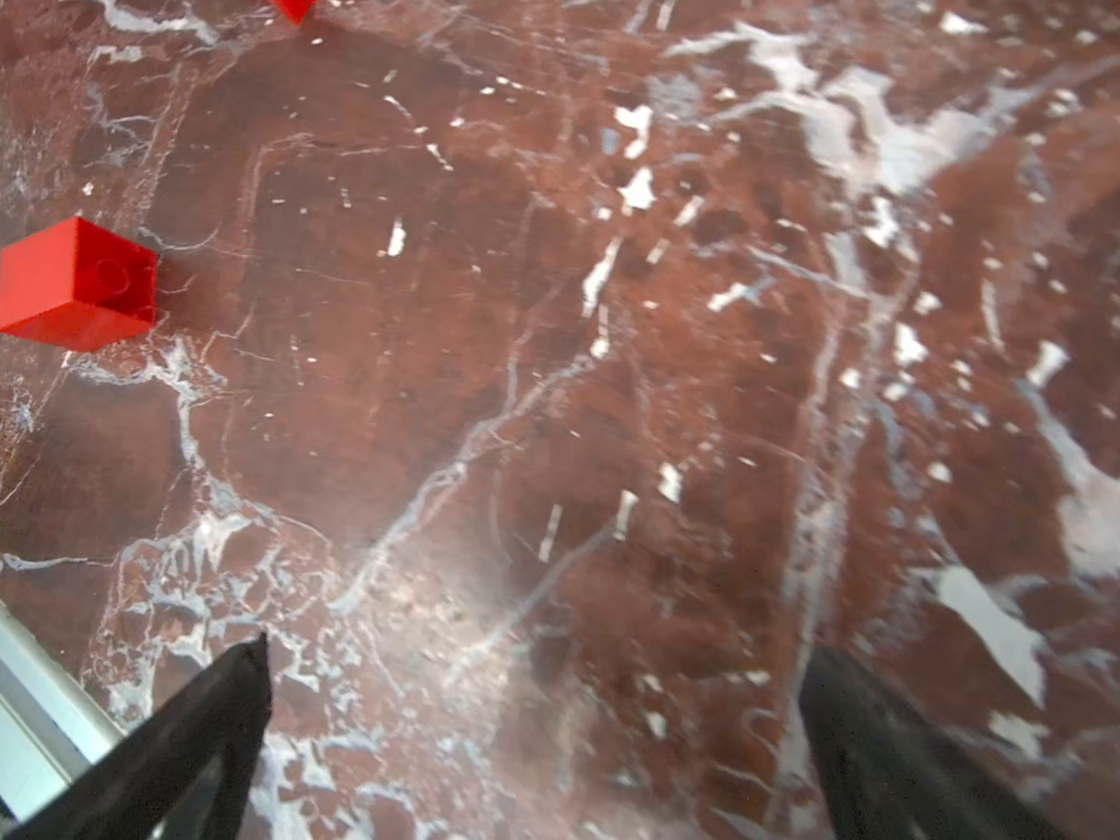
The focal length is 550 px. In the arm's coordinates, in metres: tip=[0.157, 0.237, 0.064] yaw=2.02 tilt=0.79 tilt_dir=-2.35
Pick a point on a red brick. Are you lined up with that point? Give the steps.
Red brick: at (74, 286)
Spot straight below the gripper: (588, 616)
Offset right in the image ~ -0.170 m
Offset up in the image ~ 0.097 m
Image right, in the arm's axes = (cos(yaw), sin(yaw)) = (cos(2.02), sin(2.02)) = (-0.434, 0.901)
Image up, in the arm's axes = (-sin(yaw), cos(yaw)) = (-0.901, -0.434)
Move = offset right * image right + offset up * image up = -0.170 * (-0.434, 0.901) + 0.097 * (-0.901, -0.434) = (-0.014, -0.195) m
Target = tip + move = (0.157, 0.237) + (-0.014, -0.195) = (0.143, 0.042) m
Distance to move = sqrt((-0.014)**2 + (-0.195)**2) = 0.196 m
Lined up (within 0.02 m)? 0.196 >= 0.02, so no
